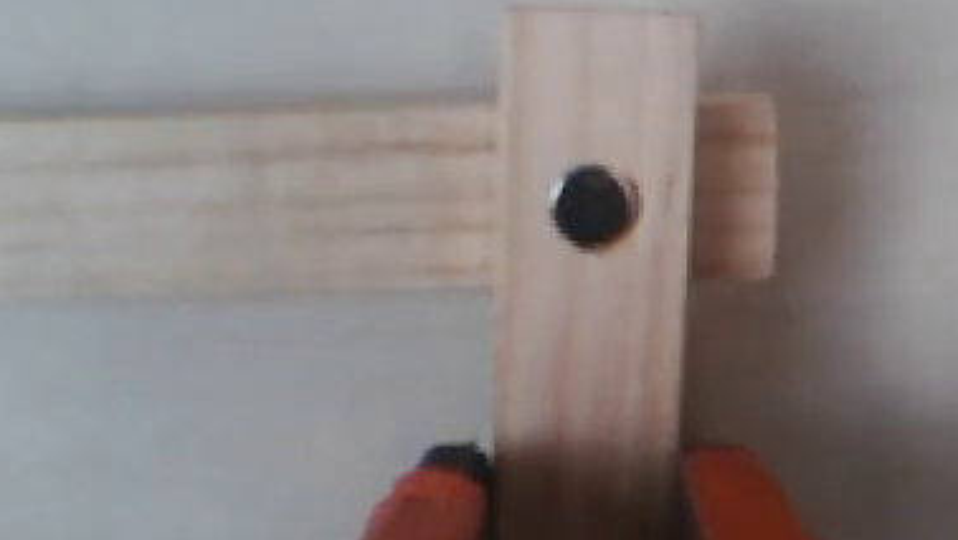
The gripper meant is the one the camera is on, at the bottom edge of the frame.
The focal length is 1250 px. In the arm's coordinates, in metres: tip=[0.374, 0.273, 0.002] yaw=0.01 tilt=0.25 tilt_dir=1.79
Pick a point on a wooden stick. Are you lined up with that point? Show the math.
Wooden stick: at (591, 313)
Spot straight below the gripper: (589, 536)
Offset right in the picture ~ -0.001 m
Offset up in the picture ~ 0.023 m
Picture right, in the arm's axes = (cos(yaw), sin(yaw)) = (cos(0.01), sin(0.01)) = (1.000, 0.010)
Picture up, in the arm's axes = (-sin(yaw), cos(yaw)) = (-0.010, 1.000)
Move = offset right * picture right + offset up * picture up = -0.001 * (1.000, 0.010) + 0.023 * (-0.010, 1.000) = (-0.001, 0.023) m
Goal = tip + move = (0.374, 0.273) + (-0.001, 0.023) = (0.373, 0.296) m
Length of the move = sqrt((-0.001)**2 + 0.023**2) = 0.023 m
Lined up (within 0.02 m)? 0.023 >= 0.02, so no
